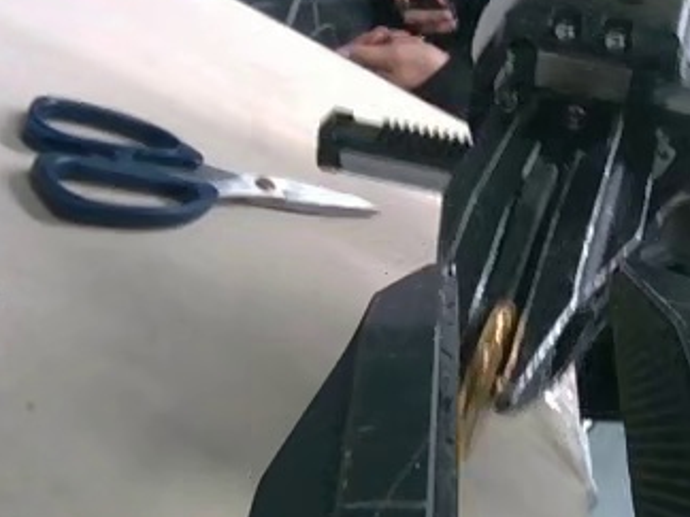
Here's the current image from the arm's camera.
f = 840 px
What's the distance between the spot at pixel 116,435 and the spot at pixel 324,137? Measure in cm. Digits only.
11.5

Camera distance of the spot at pixel 384,332? Measure in cm. Digits only.
7.5

What's the depth to the spot at pixel 324,137? Measure in cm. Digits only.
21.2

